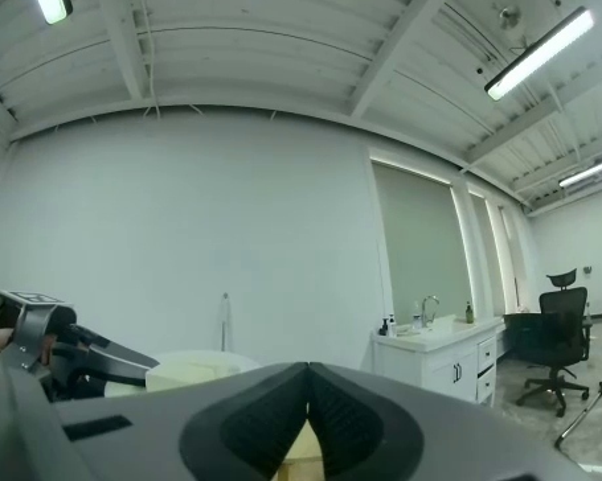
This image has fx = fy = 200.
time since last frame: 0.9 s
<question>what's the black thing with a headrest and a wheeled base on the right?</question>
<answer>it's an office chair.</answer>
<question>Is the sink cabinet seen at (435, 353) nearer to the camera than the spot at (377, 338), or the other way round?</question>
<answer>The sink cabinet seen at (435, 353).</answer>
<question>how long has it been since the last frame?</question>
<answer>0.9 s</answer>
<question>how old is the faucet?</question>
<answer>i can't tell how old the faucet is from a photo.</answer>
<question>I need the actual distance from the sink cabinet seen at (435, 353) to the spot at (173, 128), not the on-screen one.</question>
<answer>About 2.39 m.</answer>
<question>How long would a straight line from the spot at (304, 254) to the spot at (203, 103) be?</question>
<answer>About 1.48 m.</answer>
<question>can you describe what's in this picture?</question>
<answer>it's a wide-angle view from a gripper in a white room with an exposed beam ceiling, tall covered windows, a white vanity with a sink, and a black office chair.</answer>
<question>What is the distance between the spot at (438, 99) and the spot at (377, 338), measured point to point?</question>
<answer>About 2.17 m.</answer>
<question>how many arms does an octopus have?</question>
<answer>eight</answer>
